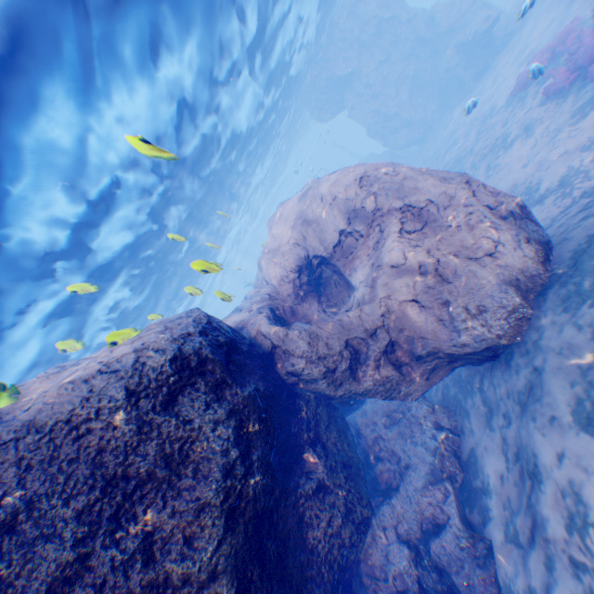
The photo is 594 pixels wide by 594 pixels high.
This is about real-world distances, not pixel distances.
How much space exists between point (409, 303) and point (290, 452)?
3628 mm

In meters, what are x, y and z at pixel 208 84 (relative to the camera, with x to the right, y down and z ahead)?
(-3.99, -9.54, 13.36)

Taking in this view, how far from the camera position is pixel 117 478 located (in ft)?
10.5

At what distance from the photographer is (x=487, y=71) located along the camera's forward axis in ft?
70.6

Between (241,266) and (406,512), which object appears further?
(241,266)

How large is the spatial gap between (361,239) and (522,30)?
948 inches

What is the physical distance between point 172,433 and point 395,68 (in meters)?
32.6

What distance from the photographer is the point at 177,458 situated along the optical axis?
345cm

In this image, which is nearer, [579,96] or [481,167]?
[579,96]

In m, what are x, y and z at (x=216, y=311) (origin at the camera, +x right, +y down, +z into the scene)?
(-16.99, 3.04, 62.84)

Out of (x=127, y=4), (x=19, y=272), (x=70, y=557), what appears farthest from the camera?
(x=19, y=272)

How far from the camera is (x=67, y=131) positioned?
816 cm

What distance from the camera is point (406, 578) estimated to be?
17.6 feet

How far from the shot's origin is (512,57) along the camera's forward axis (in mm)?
18328

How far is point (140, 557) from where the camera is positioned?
294cm

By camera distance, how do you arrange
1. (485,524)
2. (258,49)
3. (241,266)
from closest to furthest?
(485,524), (258,49), (241,266)

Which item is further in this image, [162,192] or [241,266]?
[241,266]

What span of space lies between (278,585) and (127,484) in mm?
2257

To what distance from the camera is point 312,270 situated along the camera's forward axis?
8305 mm

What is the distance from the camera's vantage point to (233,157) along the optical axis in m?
21.5

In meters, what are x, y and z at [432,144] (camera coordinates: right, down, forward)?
(11.43, -12.84, 24.97)

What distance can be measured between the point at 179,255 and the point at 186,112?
36.7ft

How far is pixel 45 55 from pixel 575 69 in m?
16.4
